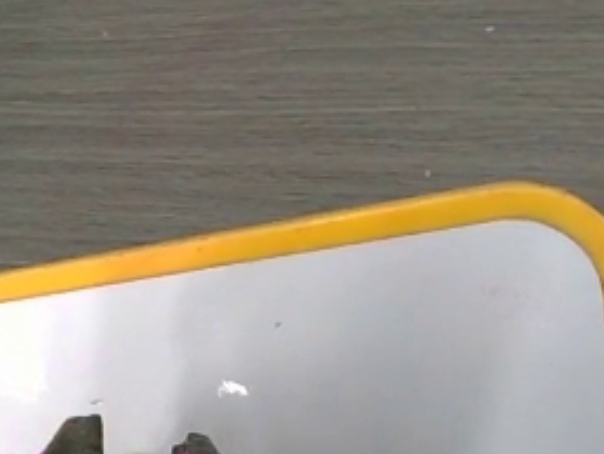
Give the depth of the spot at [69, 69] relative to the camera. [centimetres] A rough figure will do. 39
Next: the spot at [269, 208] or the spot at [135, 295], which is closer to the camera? spot at [135, 295]
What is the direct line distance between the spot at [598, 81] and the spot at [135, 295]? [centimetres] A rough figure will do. 21
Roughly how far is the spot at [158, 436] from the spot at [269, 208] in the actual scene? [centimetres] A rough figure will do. 17
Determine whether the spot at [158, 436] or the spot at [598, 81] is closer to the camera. spot at [158, 436]
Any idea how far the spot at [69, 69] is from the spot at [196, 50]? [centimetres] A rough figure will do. 6
